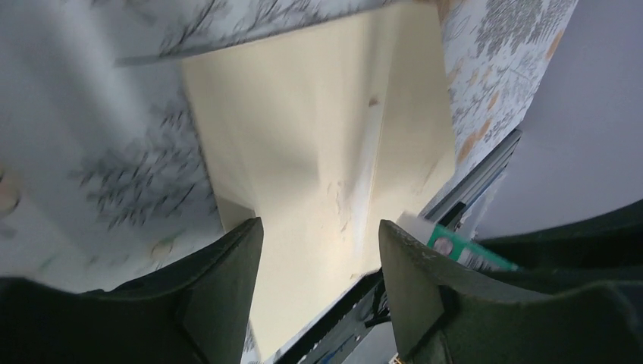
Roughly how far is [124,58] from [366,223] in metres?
0.199

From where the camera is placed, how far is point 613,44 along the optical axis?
17.06 inches

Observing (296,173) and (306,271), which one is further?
(306,271)

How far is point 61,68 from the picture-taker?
2.97 inches

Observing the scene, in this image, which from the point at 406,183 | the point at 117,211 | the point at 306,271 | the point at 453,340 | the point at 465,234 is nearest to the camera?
the point at 453,340

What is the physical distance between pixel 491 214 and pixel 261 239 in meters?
0.688

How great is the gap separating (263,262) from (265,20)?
0.118 meters

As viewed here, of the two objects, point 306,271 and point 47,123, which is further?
point 306,271

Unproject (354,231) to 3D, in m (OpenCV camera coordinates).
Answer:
(0.023, 0.034, 0.242)

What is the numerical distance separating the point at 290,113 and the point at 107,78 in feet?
0.223

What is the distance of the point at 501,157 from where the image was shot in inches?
21.45

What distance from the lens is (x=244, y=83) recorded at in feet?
0.371

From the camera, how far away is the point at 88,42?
77 mm

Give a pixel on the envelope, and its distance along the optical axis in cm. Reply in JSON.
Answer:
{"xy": [318, 136], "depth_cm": 15.7}

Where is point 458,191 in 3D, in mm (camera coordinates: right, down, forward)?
(185, 8, 445)

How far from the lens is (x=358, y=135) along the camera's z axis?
7.17 inches

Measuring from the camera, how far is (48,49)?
0.237 feet

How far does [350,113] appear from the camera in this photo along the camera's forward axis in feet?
0.545
